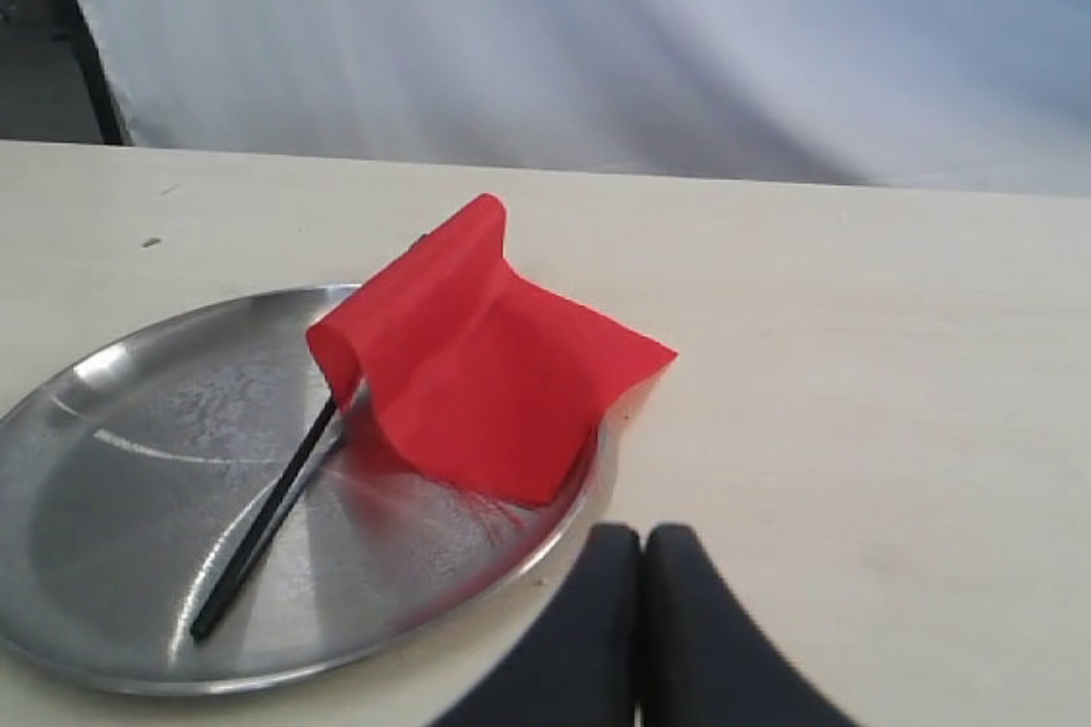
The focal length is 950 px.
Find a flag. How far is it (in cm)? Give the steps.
Location: (474, 343)
Opposite edges: (382, 271), (583, 446)
Apparent size = √((583 − 382)² + (446 − 271)²) = 267 px
True size ≈ 12.4 cm
Distance from the camera = focal length × true size ÷ apparent size = 950 × 12.4 ÷ 267 = 44.1 cm
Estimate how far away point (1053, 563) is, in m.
0.37
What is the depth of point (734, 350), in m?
0.49
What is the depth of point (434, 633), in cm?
34.0
